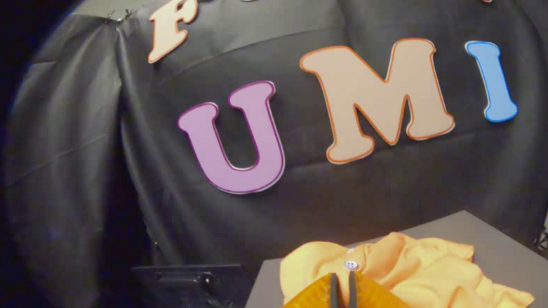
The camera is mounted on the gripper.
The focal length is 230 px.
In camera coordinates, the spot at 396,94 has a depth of 46.1 cm.
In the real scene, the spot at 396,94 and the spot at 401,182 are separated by 25.2 cm, point to point.
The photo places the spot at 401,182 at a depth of 49.9 cm.
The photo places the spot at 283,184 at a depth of 58.1 cm.
